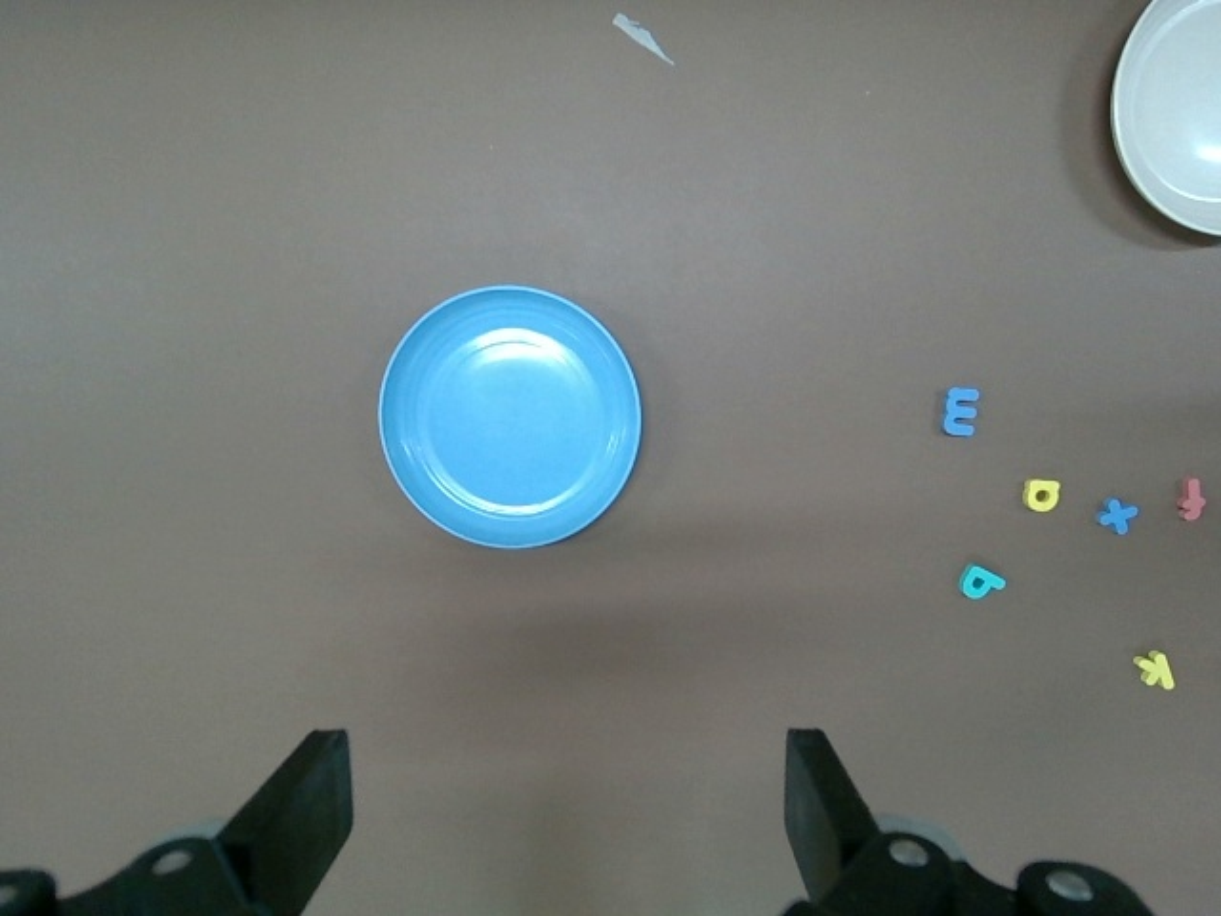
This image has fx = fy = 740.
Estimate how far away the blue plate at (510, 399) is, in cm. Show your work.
True size ≈ 19.7 cm
Edge pixels: (380, 416), (640, 416)
Size in the image = 640 − 380 = 260 px
Depth = focal length × true size ÷ size in the image = 740 × 19.7 ÷ 260 = 56.1 cm
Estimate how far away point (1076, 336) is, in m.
0.566
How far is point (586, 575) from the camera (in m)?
0.595
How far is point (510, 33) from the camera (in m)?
0.541
